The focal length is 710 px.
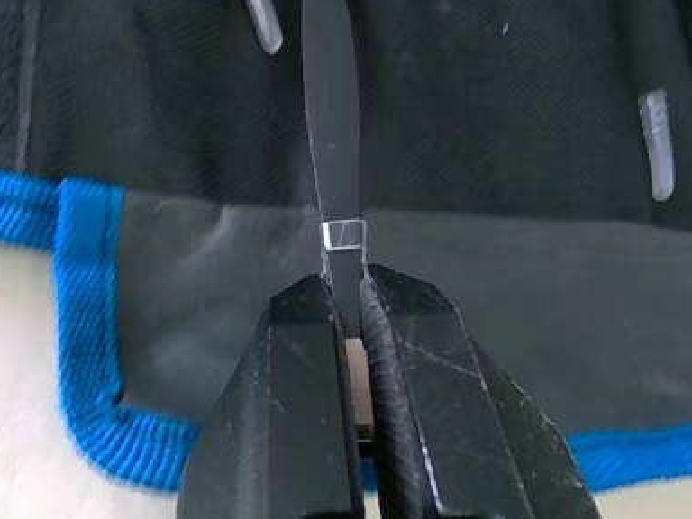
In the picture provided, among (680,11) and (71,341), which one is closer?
(71,341)

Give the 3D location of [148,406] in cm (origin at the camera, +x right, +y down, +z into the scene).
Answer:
(-3.0, 2.2, 10.7)

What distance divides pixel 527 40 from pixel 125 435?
11.2 cm

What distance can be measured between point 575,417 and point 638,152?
0.200 feet

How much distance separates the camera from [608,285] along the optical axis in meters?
0.144

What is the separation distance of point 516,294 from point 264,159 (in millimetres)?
54

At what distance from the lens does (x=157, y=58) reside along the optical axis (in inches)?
4.65

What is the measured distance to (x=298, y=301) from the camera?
8.8 cm

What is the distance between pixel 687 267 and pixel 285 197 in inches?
3.46

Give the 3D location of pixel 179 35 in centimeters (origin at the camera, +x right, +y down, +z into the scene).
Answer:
(-2.9, -4.0, 12.1)

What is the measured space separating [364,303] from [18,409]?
0.055 meters

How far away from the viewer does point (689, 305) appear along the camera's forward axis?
150 millimetres

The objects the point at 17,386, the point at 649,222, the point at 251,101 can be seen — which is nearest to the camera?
the point at 17,386

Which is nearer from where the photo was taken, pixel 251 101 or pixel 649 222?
pixel 251 101

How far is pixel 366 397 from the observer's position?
0.081 meters

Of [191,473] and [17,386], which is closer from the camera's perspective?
[191,473]

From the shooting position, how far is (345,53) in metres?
0.135

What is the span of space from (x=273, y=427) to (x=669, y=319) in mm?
109

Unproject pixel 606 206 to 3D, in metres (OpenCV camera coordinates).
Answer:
(0.054, -0.011, 0.152)

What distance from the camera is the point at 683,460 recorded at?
13.4cm

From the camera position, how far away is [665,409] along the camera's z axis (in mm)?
139

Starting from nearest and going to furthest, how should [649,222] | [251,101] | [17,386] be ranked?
[17,386], [251,101], [649,222]

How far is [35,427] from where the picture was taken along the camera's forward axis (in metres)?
0.103
